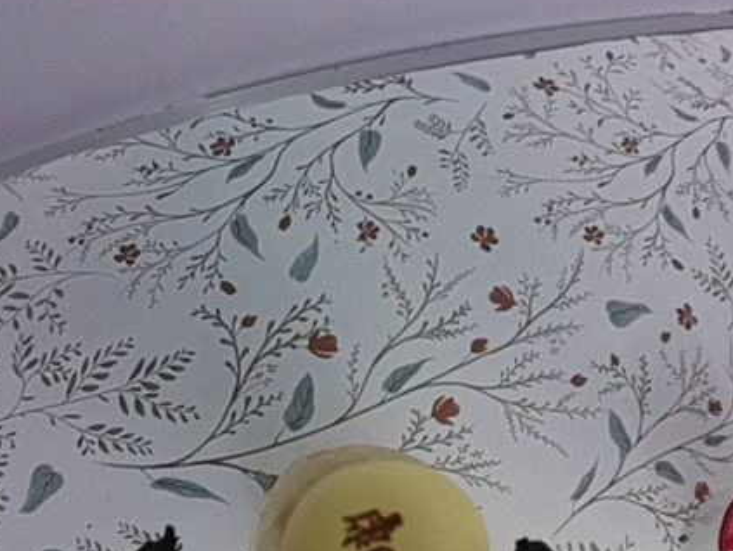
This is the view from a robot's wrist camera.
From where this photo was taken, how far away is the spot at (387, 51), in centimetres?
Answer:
41.9 centimetres.
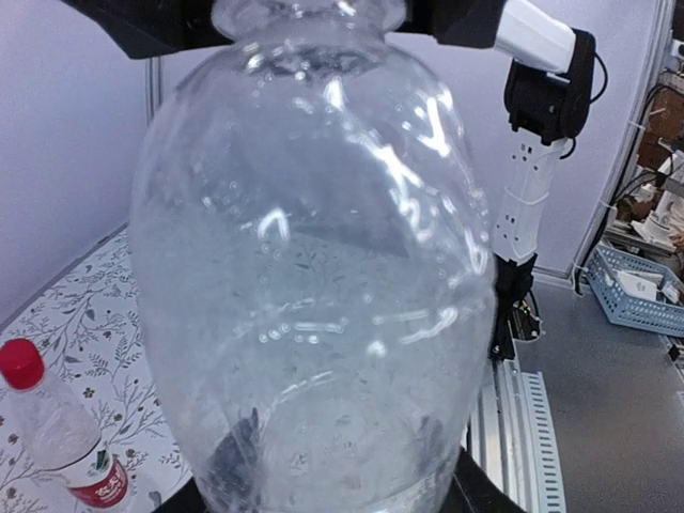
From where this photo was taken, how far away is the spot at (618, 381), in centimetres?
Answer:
47.4 centimetres.
